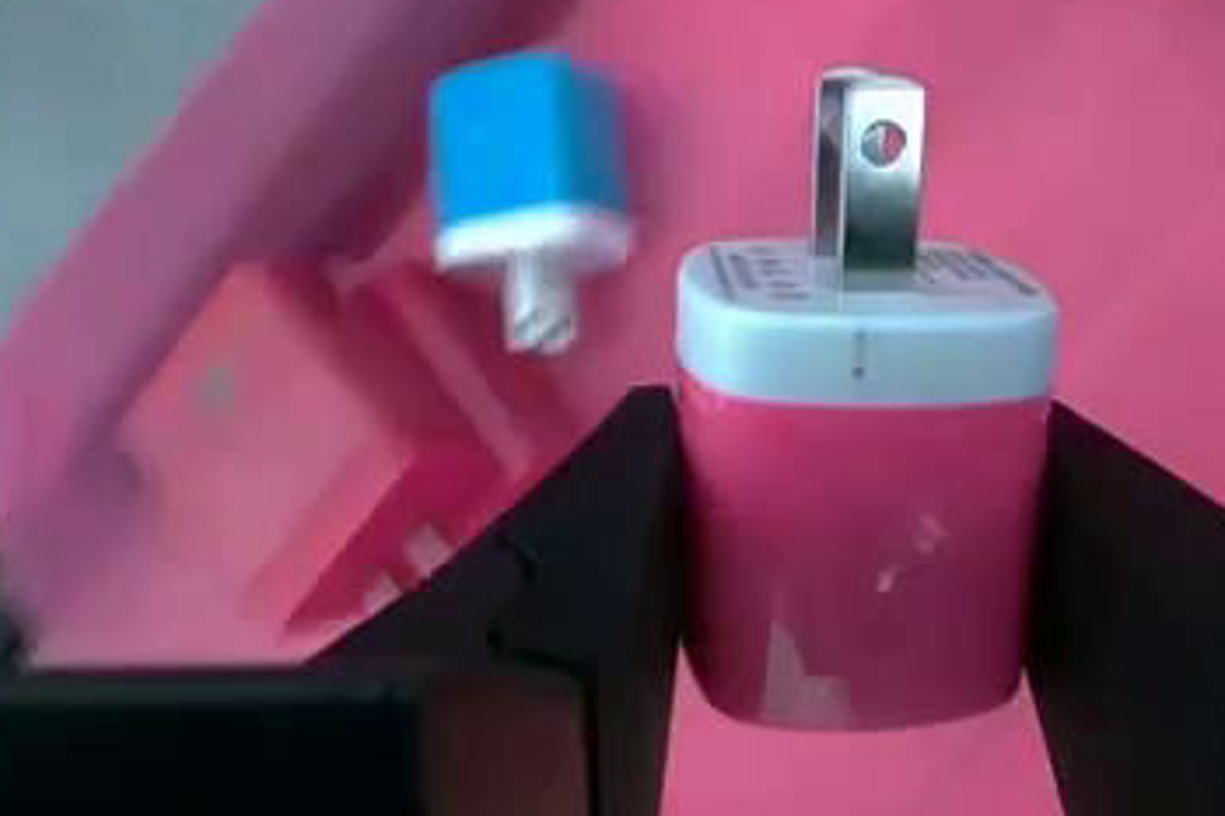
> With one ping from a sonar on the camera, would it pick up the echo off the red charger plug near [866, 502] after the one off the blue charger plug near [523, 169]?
No
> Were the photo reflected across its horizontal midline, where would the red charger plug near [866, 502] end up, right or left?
Right
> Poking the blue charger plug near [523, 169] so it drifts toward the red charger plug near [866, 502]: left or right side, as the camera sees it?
Left
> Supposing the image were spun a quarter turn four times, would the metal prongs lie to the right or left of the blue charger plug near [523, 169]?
Right
